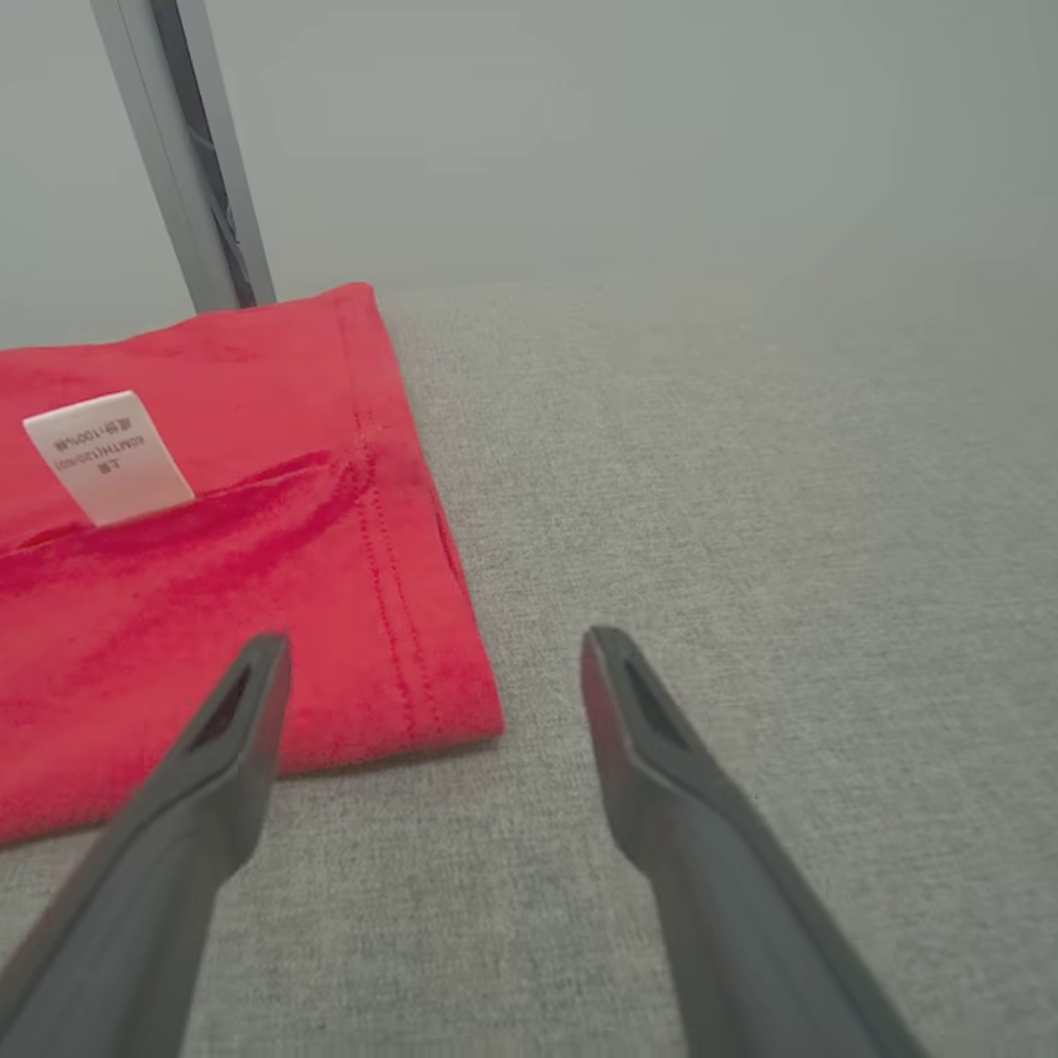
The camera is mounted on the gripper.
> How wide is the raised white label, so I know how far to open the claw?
26 millimeters.
